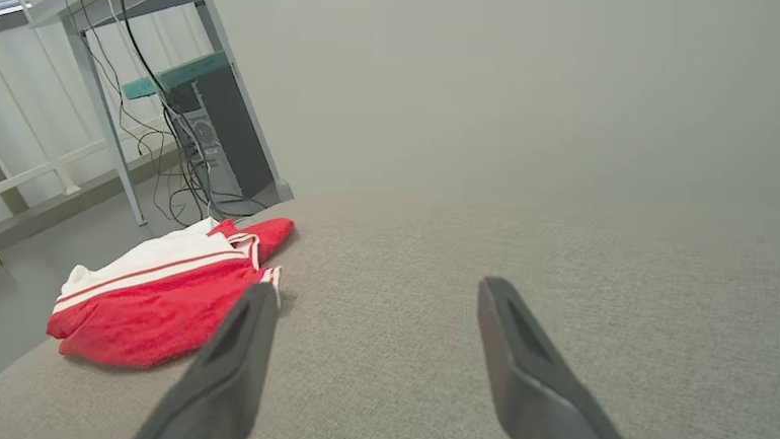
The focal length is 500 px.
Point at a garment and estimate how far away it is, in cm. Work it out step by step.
Pixel: (142, 308)
Edge pixels: (56, 337), (261, 263)
Size in pixels = √((261 - 56)² + (337 - 263)²) = 218 px
Physical size ≈ 16.5 cm
Distance from the camera = focal length · physical size / size in pixels = 500 · 16.5 / 218 = 37.8 cm
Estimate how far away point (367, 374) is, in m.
0.273
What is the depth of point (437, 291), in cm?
33.0
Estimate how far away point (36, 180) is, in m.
1.953
